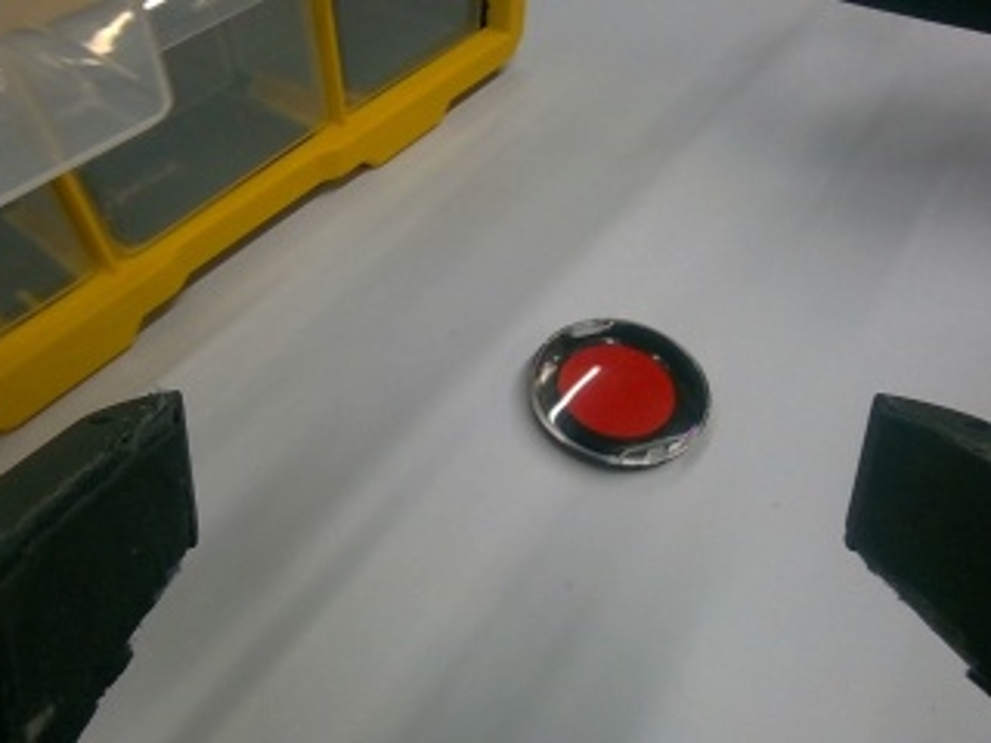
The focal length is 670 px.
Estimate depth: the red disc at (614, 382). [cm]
23.4 cm
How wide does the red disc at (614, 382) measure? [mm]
41 mm
